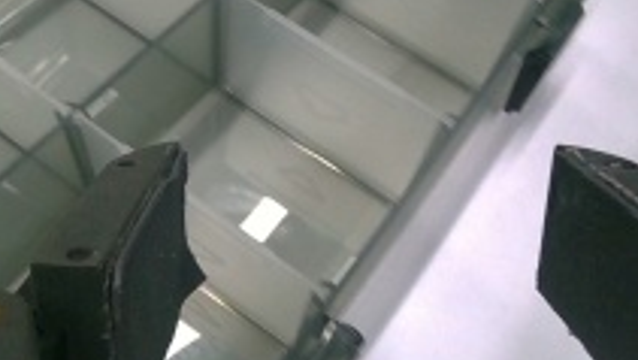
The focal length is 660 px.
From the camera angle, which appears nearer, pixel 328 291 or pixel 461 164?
pixel 328 291

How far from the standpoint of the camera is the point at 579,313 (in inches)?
3.48

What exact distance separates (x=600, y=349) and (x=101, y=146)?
9.8cm

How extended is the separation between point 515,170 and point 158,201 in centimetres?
13.7

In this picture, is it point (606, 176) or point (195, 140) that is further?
point (195, 140)

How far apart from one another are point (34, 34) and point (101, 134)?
3.15 inches

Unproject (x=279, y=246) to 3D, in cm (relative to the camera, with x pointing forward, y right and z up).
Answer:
(16.9, -1.0, -1.7)

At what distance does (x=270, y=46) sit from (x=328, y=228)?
0.049 metres

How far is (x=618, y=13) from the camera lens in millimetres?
230

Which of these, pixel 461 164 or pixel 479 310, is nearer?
pixel 479 310

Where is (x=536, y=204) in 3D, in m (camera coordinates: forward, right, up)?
(0.187, 0.061, -0.007)

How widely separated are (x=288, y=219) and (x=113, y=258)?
110mm

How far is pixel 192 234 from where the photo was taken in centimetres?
13.8

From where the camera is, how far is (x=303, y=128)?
0.179 m

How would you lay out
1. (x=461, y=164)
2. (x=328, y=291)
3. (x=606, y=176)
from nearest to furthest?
(x=606, y=176) < (x=328, y=291) < (x=461, y=164)

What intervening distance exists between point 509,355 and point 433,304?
0.073 feet

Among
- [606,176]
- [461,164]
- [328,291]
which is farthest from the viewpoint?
[461,164]

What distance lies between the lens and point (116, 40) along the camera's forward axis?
19.2 cm

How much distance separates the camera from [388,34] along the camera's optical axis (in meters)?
0.205

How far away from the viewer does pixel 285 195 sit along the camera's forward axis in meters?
0.176

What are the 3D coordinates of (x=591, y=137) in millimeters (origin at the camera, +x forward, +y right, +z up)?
(202, 83, 13)

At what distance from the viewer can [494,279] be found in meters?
0.174

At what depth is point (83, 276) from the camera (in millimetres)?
63
